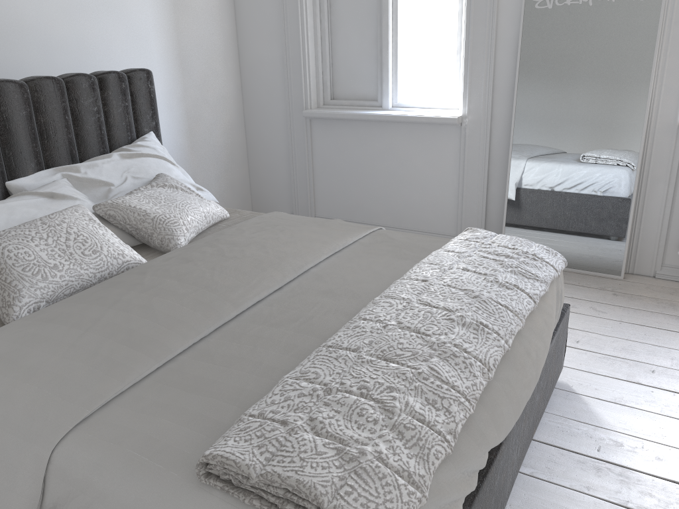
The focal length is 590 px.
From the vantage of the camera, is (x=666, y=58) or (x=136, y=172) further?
(x=666, y=58)

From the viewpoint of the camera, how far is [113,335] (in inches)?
59.0

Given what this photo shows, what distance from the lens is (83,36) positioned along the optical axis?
3.09m

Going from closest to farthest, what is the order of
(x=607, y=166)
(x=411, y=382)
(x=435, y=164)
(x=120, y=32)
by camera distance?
1. (x=411, y=382)
2. (x=607, y=166)
3. (x=120, y=32)
4. (x=435, y=164)

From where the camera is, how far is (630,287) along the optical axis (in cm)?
306

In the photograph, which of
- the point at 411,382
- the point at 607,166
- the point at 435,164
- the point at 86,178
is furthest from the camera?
the point at 435,164

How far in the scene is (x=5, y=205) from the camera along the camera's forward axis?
7.09 ft

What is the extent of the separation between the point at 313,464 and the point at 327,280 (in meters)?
0.90

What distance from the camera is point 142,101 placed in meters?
2.86

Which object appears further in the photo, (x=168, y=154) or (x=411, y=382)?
(x=168, y=154)

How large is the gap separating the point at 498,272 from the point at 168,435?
1.07 meters

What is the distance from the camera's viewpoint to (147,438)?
1.19 meters

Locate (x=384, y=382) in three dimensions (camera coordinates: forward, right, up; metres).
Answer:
(1.24, 0.10, -0.27)

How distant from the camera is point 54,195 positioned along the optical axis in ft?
7.46

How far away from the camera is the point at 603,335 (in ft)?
8.53

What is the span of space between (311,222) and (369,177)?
161 cm

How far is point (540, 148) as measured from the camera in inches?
127

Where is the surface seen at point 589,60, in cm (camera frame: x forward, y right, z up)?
(299, 127, 98)

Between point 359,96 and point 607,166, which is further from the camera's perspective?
point 359,96

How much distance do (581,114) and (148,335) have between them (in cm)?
254

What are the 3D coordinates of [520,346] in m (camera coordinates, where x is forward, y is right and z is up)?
(1.55, 0.48, -0.25)

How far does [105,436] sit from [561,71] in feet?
9.24

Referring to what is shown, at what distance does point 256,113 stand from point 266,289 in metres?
2.70
